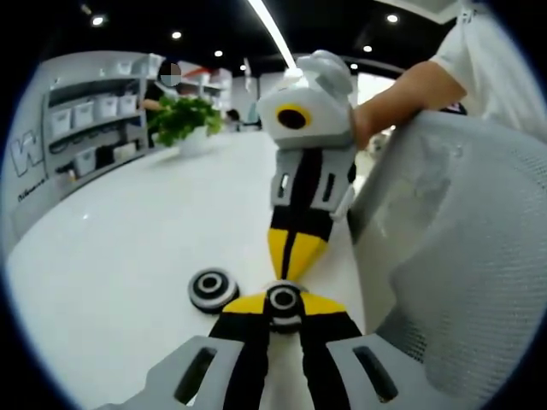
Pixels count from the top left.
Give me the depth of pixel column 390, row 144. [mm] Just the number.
223
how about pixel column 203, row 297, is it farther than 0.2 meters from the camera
No
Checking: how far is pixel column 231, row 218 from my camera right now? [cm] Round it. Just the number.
26
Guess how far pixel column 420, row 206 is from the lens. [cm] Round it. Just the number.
16
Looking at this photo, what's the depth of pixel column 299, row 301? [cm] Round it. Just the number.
11
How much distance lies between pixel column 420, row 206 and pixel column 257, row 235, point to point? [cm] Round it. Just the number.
20
